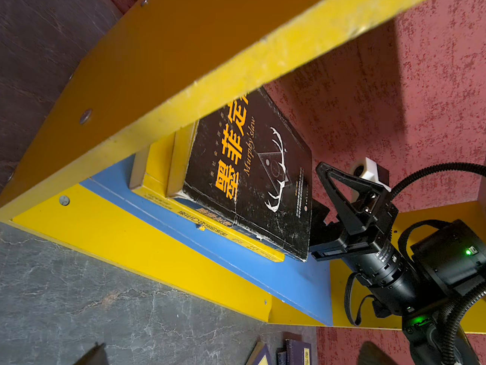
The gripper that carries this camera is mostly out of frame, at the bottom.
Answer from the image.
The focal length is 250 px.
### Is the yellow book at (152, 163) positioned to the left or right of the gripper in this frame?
left

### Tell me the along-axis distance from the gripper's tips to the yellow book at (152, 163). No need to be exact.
10 cm

